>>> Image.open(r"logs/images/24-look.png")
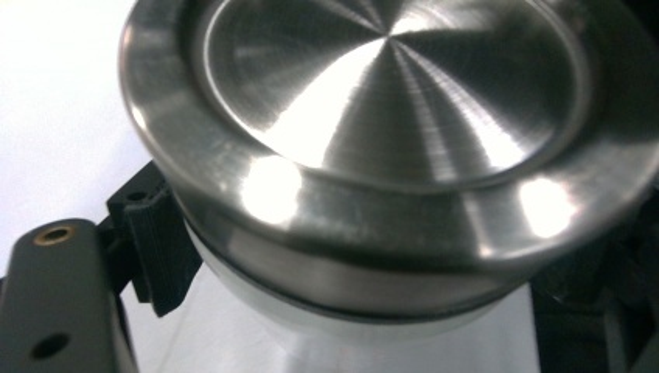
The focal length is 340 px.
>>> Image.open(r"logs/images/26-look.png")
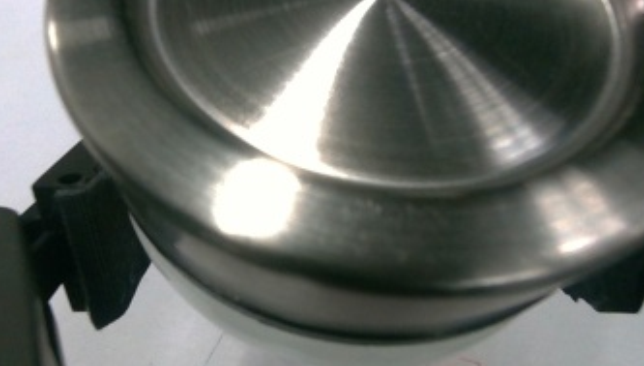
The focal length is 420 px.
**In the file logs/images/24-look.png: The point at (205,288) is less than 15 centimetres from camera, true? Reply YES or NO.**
NO

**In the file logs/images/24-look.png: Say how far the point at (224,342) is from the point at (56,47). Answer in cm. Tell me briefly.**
About 31.6 centimetres.

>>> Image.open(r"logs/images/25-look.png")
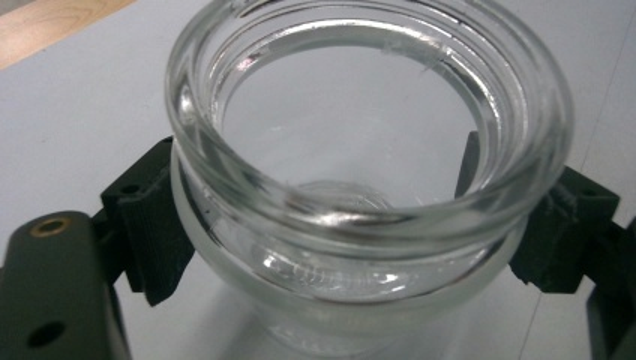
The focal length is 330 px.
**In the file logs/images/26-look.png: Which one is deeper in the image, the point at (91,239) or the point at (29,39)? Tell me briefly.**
Probably the point at (29,39).

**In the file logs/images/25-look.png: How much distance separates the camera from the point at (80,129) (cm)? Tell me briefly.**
It's 17.1 centimetres away.

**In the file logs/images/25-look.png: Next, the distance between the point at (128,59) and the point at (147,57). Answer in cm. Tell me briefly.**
approx 1.2 centimetres

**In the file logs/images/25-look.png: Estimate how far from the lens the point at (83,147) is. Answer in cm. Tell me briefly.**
Maybe 16.5 centimetres.

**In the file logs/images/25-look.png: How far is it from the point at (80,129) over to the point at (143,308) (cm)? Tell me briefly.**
roughly 10.6 centimetres

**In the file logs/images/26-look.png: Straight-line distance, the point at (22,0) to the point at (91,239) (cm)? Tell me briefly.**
Best guess: 30.9 centimetres.

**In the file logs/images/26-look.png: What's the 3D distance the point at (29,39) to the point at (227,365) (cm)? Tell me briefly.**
Roughly 25.0 centimetres.

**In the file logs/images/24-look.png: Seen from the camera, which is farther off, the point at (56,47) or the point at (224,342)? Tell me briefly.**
The farther one is the point at (56,47).

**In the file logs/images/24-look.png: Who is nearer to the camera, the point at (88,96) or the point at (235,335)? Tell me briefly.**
Closer: the point at (235,335)

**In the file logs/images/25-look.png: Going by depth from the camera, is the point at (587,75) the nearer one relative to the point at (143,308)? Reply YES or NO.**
NO

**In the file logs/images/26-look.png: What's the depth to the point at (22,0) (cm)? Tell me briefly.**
Maybe 28.8 centimetres.

